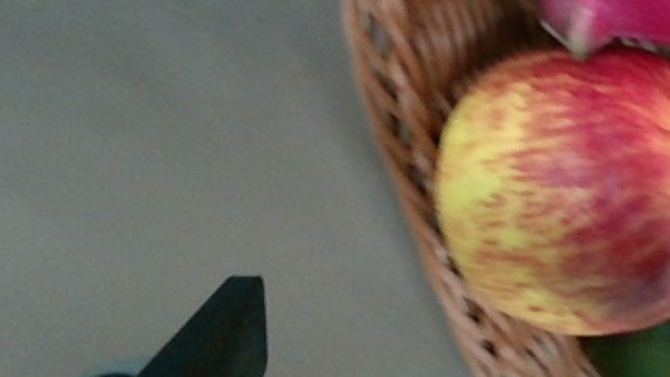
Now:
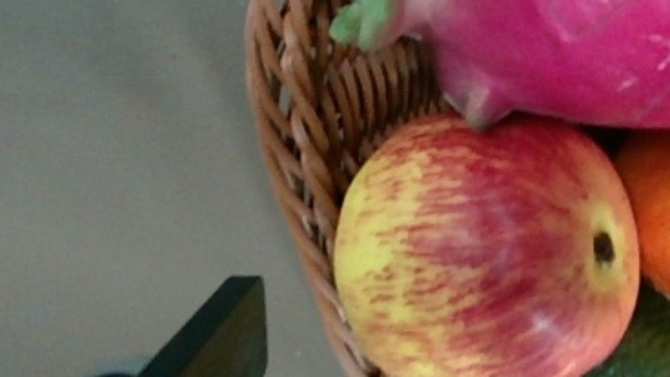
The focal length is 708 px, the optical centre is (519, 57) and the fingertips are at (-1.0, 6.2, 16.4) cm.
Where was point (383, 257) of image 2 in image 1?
[490, 184]
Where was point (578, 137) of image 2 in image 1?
out of view
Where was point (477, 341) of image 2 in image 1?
[590, 263]
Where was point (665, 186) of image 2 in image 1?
out of view
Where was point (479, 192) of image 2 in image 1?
[585, 115]
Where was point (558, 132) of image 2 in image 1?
[655, 61]
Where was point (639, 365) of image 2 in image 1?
out of view
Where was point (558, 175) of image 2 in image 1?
[660, 100]
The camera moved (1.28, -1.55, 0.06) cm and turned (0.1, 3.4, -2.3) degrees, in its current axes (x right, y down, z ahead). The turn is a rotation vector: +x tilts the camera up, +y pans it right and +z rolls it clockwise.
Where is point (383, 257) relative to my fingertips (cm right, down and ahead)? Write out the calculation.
Match in image 1: (490, 184)
Lens distortion: small
Without the rotation = (490, 184) rotated by (-0.1, -3.4, 2.3) degrees = (443, 184)
Shift in y = 184 - 257 = -73 px
Pixels from centre = 184 - 57 = 127 px
Depth = (focal length · move down - pixels from centre · move ahead) / shift = (708 · (-1.55) - 127 · 0.06) / (-73) = (-1097.4 - 7.62) / (-73) = -1105.02 / (-73) = 15.1 cm
Right of the camera = (x - centre x) · depth / focal length = (383 - 519) · 15.1 / 708 = -2.9 cm
Down from the camera = (y - centre y) · depth / focal length = (257 - 57) · 15.1 / 708 = 4.3 cm
Offset = (right, down, depth) - fingertips = (-2.9, 4.3, 15.1) - (-1.0, 6.2, 16.4) = (-1.9, -1.9, -1.3) cm
Is that point where the fingertips would close? no
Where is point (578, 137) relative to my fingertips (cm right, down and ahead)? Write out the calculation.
Match in image 1: out of view, so can't triangulate
Depth ≈ 17.1 cm
Right of the camera = (x - centre x) · depth / focal length = (578 - 519) · 17.1 / 708 = 1.4 cm
Down from the camera = (y - centre y) · depth / focal length = (137 - 57) · 17.1 / 708 = 1.9 cm
Offset = (right, down, depth) - fingertips = (1.4, 1.9, 17.1) - (-1.0, 6.2, 16.4) = (2.4, -4.3, 0.7) cm
Is that point where the fingertips would close? no
